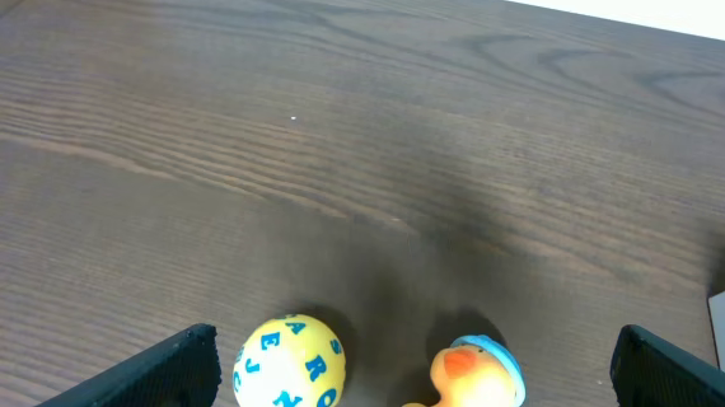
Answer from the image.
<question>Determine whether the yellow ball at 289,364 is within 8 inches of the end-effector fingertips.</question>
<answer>yes</answer>
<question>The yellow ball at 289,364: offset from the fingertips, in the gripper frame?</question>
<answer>2.6 inches left; 4.3 inches down; 3.7 inches forward</answer>
